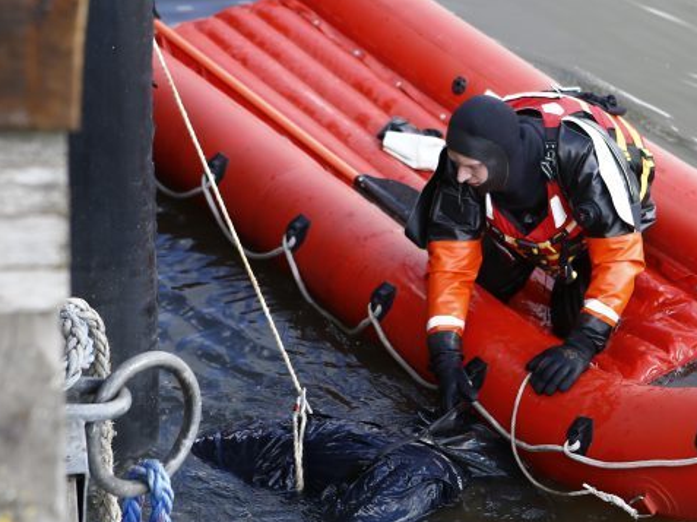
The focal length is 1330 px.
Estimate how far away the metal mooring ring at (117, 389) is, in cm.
225.4
